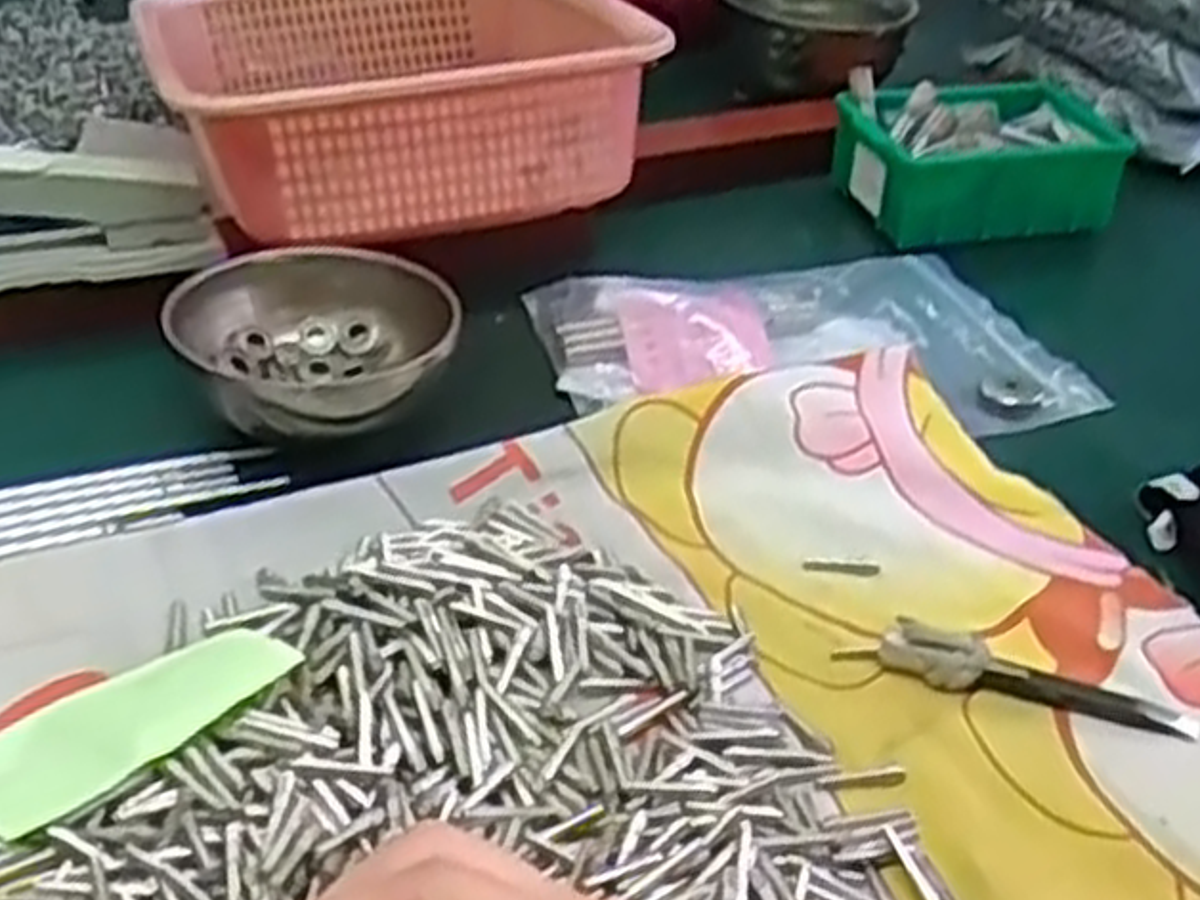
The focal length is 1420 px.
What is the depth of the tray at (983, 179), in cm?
81.0
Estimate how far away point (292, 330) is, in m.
0.540
